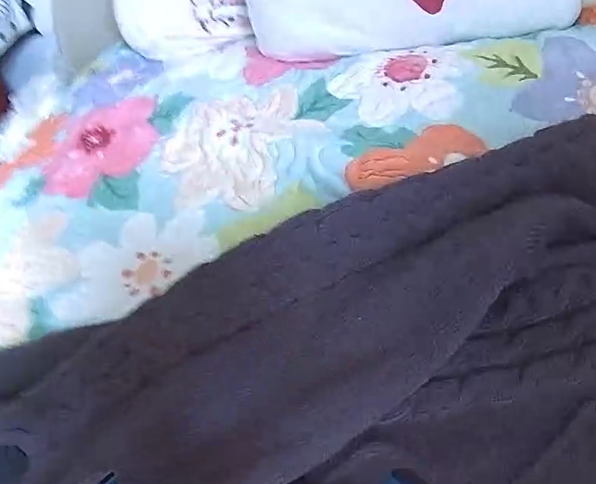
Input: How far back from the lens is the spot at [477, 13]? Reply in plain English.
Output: Depth: 0.480 m.
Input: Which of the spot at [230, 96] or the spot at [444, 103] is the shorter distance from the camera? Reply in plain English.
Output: It looks like the spot at [444, 103] is nearer.
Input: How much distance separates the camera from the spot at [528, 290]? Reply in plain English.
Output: Looks like 0.298 m.
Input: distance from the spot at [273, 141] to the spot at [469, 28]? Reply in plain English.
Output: I get 0.213 m.
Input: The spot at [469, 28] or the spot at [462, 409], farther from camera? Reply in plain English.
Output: The spot at [469, 28] is deeper.
